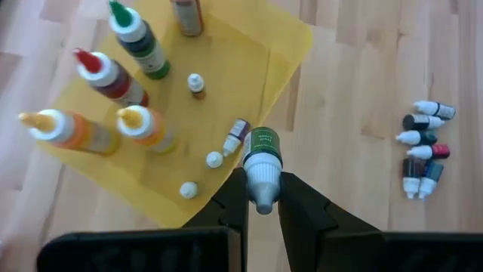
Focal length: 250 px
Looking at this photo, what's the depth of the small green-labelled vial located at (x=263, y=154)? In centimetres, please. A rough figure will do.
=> Roughly 10 centimetres.
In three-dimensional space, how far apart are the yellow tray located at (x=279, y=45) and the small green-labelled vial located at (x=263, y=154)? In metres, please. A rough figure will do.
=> Roughly 0.25 metres.
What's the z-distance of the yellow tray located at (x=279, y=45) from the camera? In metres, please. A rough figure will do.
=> Roughly 0.32 metres.
